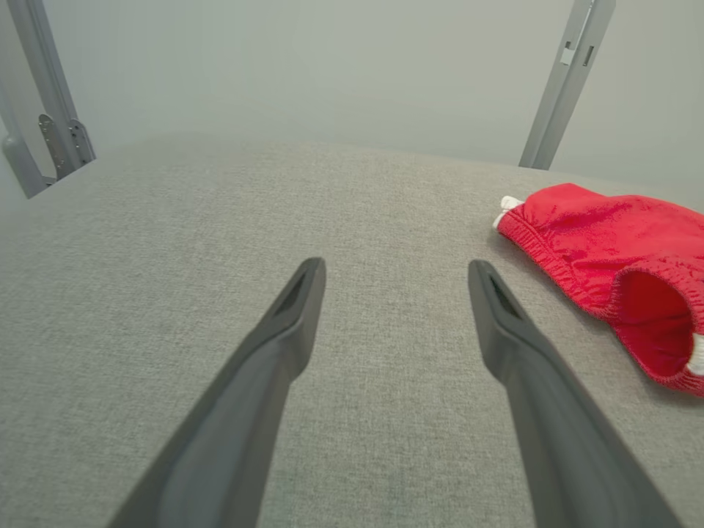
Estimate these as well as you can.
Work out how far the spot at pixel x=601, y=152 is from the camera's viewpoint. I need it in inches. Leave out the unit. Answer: 28
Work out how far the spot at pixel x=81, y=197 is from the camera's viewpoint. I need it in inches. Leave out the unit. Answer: 13
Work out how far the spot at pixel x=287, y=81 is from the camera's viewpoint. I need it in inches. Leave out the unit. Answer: 28
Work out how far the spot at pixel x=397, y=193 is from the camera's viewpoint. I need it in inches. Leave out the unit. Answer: 14
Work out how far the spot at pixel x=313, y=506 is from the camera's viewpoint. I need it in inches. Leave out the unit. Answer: 6
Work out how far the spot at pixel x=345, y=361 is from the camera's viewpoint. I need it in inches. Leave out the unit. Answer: 8
